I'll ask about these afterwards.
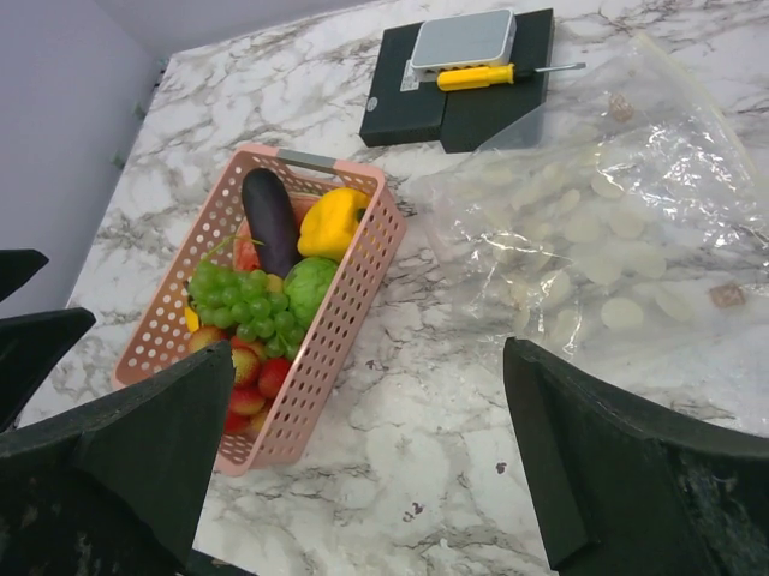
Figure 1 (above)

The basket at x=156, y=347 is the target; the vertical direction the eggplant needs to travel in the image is down.
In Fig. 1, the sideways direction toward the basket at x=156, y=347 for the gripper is left.
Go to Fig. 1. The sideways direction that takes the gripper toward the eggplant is left.
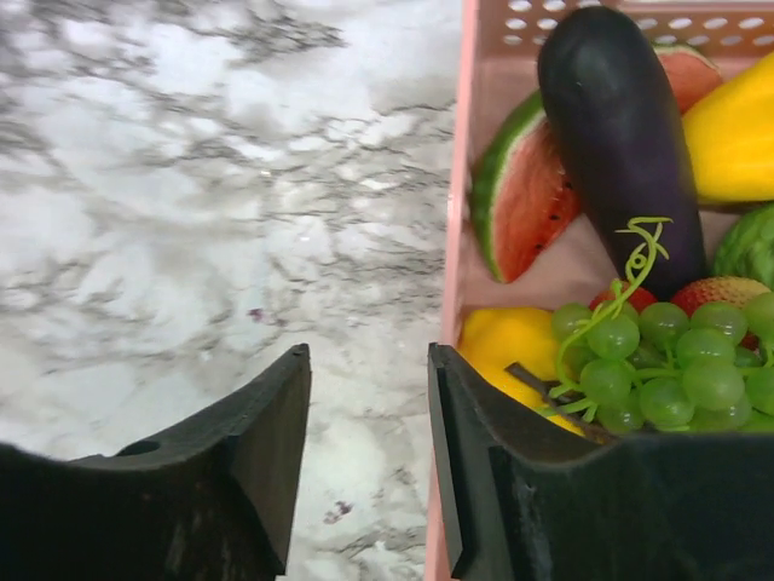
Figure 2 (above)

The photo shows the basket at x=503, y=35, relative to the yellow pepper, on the left.
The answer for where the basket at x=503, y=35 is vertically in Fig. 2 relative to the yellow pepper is up.
